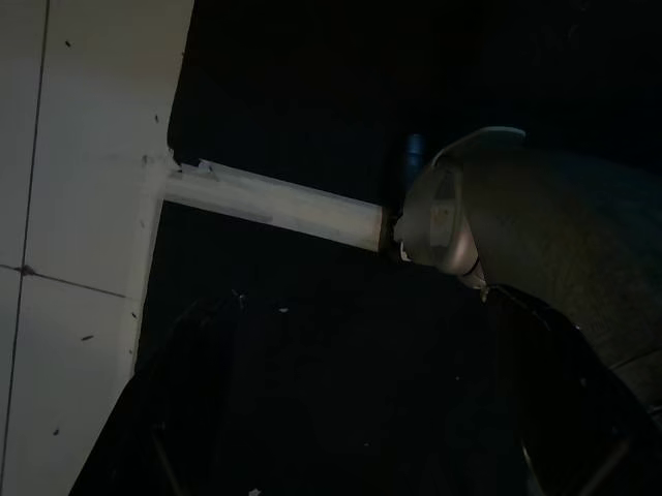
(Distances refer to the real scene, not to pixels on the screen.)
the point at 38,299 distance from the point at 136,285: 6.1 inches
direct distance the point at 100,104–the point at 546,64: 23.8 inches
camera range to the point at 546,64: 22.0 inches
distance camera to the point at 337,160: 23.0 inches
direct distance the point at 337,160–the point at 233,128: 5.8 inches
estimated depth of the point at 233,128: 22.6 inches
